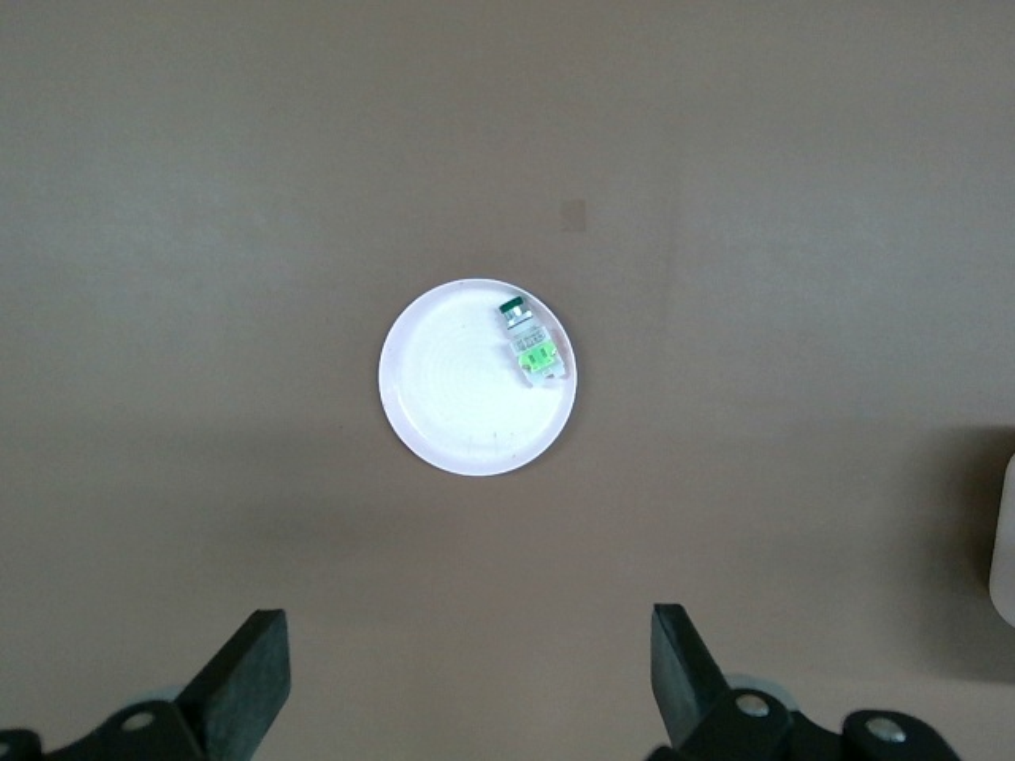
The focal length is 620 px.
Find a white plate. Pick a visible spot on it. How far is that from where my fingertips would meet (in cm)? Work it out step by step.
Where the fingertips would meet: pixel (474, 619), depth ≈ 16.4 cm
White plate: pixel (463, 408), depth ≈ 58.9 cm
Ahead = object depth − fingertip depth = 58.9 − 16.4 = 42.5 cm
Right of the fingertips ≈ -3.6 cm
Down from the fingertips ≈ -4.2 cm
Distance = √(ahead² + right² + down²) = √(42.5² + (-3.6)² + (-4.2)²) = 42.9 cm
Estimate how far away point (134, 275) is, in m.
0.586
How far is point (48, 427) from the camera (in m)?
0.599
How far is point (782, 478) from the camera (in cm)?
59.3
